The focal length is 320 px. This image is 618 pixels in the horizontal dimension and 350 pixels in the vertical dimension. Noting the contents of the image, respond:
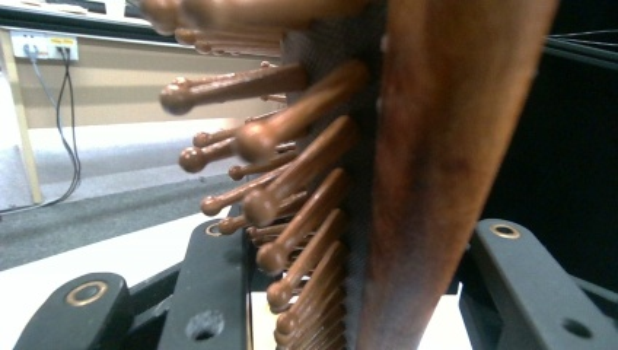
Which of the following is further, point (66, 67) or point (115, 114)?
point (115, 114)

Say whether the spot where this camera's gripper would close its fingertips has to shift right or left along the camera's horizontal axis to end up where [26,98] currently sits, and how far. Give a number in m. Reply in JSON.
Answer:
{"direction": "left", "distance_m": 1.022}

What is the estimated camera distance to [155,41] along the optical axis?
4.003 ft

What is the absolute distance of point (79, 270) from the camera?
0.360 m

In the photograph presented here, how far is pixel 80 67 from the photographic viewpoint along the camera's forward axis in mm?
1173

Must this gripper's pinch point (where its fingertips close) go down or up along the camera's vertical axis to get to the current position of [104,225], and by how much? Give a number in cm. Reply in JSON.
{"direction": "down", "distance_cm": 20.2}

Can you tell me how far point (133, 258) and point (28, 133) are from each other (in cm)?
120.6

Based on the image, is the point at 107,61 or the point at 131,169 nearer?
the point at 107,61

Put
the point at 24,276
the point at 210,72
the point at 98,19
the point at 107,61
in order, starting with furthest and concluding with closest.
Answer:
the point at 210,72 → the point at 107,61 → the point at 98,19 → the point at 24,276

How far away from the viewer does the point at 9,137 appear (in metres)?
1.399

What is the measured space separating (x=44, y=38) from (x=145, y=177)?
704mm

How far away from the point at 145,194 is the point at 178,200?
0.160 meters

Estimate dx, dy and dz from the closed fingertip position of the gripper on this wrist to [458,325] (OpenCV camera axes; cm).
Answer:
(18.1, 19.0, 29.0)

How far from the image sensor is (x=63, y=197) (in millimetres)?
1333

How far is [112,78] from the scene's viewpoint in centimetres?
125.1

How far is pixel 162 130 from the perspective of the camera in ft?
5.015

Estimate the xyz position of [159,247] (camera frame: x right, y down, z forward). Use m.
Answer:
(-0.196, 0.094, 0.414)

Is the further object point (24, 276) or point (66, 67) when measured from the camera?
point (66, 67)

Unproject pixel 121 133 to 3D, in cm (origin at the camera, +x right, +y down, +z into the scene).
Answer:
(-85.2, -19.1, 143.0)

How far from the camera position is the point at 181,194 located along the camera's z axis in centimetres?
157.8

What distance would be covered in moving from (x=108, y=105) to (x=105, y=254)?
1132 millimetres

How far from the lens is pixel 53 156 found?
51.35 inches

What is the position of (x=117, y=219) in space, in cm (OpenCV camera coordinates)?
(-80.9, 18.6, 132.6)

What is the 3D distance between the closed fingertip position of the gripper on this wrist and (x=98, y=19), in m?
1.306

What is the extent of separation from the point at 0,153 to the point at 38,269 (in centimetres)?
165.7

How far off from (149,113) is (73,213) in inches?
20.55

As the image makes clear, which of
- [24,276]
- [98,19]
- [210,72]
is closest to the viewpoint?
[24,276]
